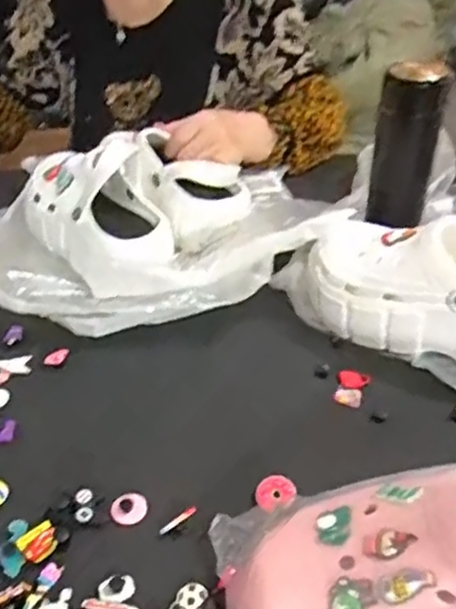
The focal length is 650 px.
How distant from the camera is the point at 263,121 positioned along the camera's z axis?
2.669 feet

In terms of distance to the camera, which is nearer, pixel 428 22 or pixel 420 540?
pixel 420 540

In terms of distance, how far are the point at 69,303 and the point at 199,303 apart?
0.14 metres

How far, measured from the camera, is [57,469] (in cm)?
50.9

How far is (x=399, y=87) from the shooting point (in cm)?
65.9

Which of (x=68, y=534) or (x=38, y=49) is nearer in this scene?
(x=68, y=534)

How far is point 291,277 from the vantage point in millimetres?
654

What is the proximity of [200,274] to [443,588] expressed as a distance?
36.9 cm

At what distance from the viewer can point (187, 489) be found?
19.42 inches

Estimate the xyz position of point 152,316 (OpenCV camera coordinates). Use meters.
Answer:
(-0.076, 0.012, 0.639)

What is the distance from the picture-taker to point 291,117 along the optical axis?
0.90 meters

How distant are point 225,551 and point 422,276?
0.29 metres

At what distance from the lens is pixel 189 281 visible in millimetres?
627

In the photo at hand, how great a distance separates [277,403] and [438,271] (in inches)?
6.99

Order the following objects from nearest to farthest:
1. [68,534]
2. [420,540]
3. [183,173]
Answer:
[420,540] < [68,534] < [183,173]

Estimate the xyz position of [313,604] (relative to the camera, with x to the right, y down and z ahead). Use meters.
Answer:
(0.047, 0.164, 0.347)

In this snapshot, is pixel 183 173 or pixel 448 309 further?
pixel 183 173

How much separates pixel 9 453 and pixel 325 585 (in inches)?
11.75

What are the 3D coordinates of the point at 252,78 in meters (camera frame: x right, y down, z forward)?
(0.036, -0.338, 1.003)

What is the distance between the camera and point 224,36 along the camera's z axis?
0.99 metres

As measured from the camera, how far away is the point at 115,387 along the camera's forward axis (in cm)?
57.1

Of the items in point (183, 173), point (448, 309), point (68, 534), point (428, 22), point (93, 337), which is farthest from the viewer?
point (428, 22)

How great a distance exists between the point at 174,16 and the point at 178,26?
0.070 ft
